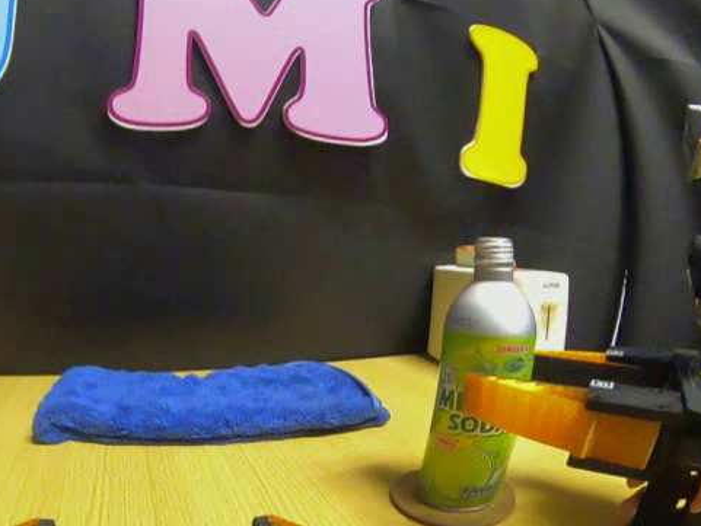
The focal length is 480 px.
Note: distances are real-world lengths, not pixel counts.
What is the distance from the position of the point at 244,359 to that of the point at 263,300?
0.087 meters

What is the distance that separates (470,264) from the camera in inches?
25.44

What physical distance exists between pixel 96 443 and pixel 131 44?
476 millimetres

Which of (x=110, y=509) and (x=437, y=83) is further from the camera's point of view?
(x=437, y=83)

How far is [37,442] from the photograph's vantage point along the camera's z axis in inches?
11.31

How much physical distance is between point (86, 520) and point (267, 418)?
183 millimetres

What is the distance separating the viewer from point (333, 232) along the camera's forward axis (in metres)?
0.582

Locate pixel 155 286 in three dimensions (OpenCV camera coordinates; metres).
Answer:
(-0.219, 0.028, 0.491)

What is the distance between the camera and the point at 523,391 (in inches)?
8.51

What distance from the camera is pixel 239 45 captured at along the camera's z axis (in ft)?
1.591

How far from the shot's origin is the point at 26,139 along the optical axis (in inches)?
15.49

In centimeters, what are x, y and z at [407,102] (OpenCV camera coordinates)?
(9.3, -23.8, 59.8)

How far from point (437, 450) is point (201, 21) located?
53.0 cm

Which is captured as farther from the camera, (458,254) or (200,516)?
(458,254)

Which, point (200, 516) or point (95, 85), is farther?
point (95, 85)

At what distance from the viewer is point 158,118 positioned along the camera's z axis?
456 millimetres

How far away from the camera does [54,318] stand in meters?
0.443

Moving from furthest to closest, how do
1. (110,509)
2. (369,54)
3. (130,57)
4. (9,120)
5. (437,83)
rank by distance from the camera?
(437,83) > (369,54) > (130,57) > (9,120) > (110,509)

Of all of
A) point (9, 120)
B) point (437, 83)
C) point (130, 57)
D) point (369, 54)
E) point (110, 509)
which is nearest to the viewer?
point (110, 509)

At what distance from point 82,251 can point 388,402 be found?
383mm

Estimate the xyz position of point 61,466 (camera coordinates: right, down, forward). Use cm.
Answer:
(-19.5, 16.8, 25.4)

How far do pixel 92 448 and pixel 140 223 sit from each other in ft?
0.929

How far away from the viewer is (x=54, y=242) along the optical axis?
429mm
